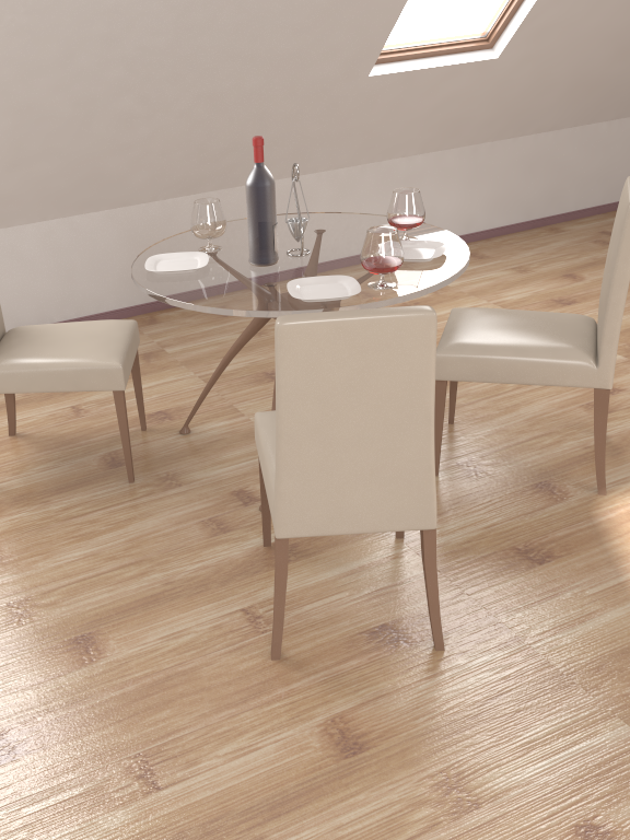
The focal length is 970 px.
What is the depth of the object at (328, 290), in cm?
307.5
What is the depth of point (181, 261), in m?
3.44
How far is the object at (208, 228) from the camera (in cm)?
359.1
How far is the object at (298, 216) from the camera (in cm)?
341.7
